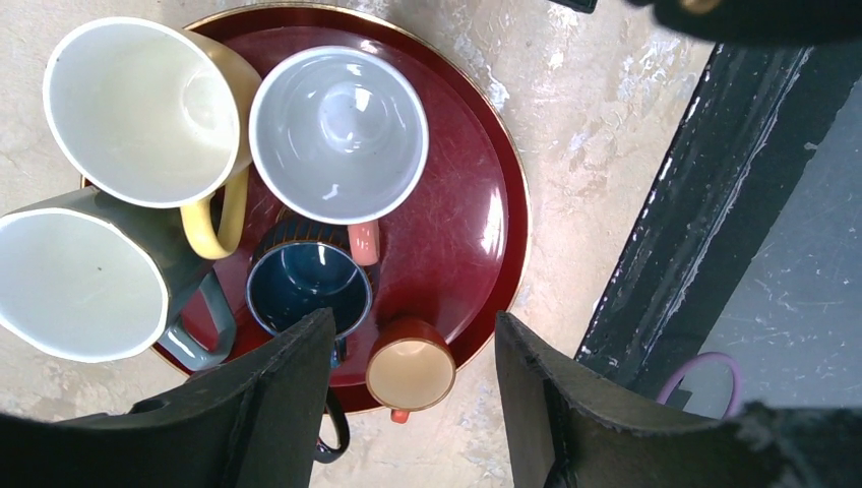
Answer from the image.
- Which word, right or left, makes 'the mug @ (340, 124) is not to the ___ of the gripper' false from the camera's view?
- Left
- If someone slid the mug farther out on the gripper's same side, would it move right or left as seen by the camera?
- Left
